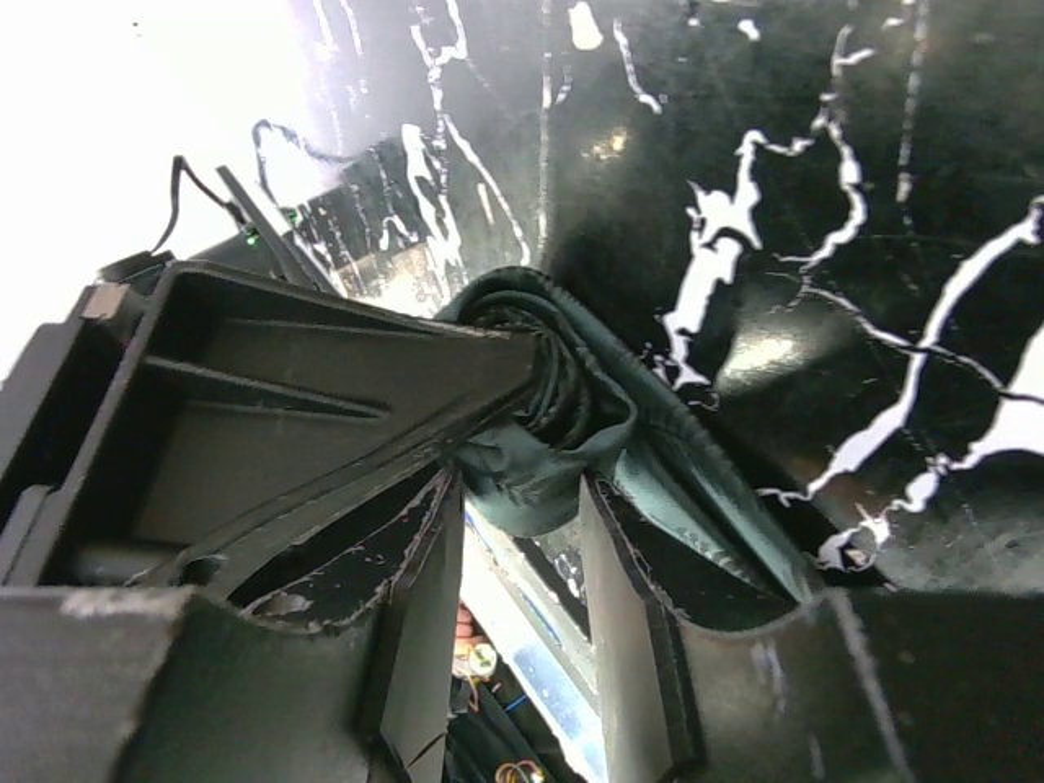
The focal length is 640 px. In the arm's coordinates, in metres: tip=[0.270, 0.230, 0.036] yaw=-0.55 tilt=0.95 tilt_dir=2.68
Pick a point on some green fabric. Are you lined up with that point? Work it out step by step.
Green fabric: at (604, 416)
Going straight down, the gripper lands at: (618, 418)
Gap right in the image ≈ 0.003 m
Gap up in the image ≈ 0.014 m
Image right, in the arm's axes = (cos(yaw), sin(yaw)) = (cos(-0.55), sin(-0.55)) = (0.853, -0.523)
Image up, in the arm's axes = (-sin(yaw), cos(yaw)) = (0.523, 0.853)
Move = gap right · image right + gap up · image up = 0.003 · (0.853, -0.523) + 0.014 · (0.523, 0.853) = (0.010, 0.010) m
Goal = tip + move = (0.270, 0.230) + (0.010, 0.010) = (0.280, 0.240) m
Length of the move = √(0.010² + 0.010²) = 0.014 m
Lined up (within 0.02 m)? 0.014 < 0.02, so yes
